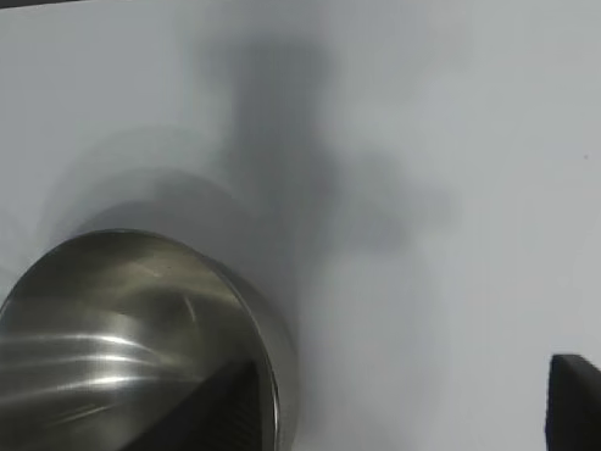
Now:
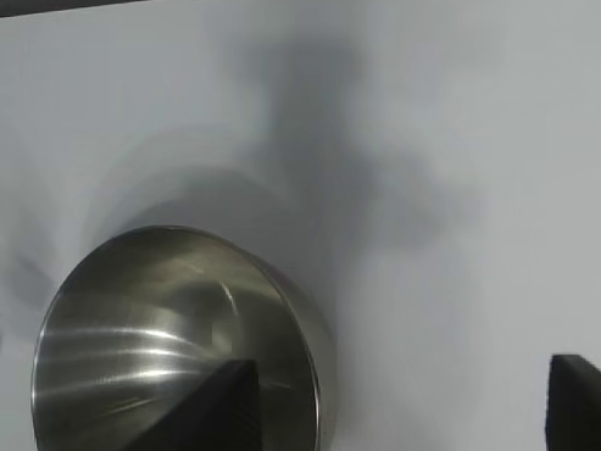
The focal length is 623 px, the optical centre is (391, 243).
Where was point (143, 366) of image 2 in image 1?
[98, 372]
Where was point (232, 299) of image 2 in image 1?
[190, 304]
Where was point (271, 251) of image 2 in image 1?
[231, 255]
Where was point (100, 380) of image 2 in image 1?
[53, 388]
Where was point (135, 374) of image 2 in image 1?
[90, 381]
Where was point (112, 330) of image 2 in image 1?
[65, 337]
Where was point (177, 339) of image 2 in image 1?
[134, 345]
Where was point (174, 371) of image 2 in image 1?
[132, 377]
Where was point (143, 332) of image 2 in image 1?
[98, 338]
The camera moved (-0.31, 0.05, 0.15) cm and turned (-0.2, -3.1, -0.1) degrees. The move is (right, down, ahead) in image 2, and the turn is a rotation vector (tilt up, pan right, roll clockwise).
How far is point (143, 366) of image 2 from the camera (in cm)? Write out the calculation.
In image 1: (98, 372)
Lens distortion: small
Without the rotation = (98, 372) rotated by (0.2, 3.1, 0.1) degrees = (138, 366)
Parallax in x = 138 - 143 = -5 px, too small to triangulate
Estimated depth ≈ 46.0 cm
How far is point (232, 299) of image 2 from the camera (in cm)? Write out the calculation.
In image 1: (190, 304)
Lens distortion: small
Without the rotation = (190, 304) rotated by (0.2, 3.1, 0.1) degrees = (227, 301)
Parallax in x = 227 - 232 = -5 px, too small to triangulate
Estimated depth ≈ 46.3 cm
